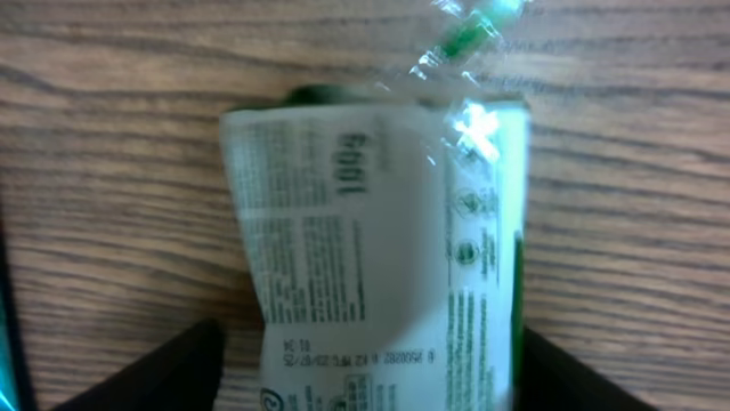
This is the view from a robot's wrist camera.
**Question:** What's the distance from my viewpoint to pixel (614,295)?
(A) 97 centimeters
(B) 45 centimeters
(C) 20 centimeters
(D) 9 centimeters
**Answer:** D

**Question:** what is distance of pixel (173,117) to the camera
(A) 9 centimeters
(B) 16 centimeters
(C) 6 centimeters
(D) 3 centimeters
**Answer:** A

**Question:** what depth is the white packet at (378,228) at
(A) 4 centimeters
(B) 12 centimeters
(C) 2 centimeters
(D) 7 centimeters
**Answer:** D

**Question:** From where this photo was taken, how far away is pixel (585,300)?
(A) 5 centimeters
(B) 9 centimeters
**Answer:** B

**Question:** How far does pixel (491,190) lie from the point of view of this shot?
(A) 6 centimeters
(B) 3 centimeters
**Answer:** A

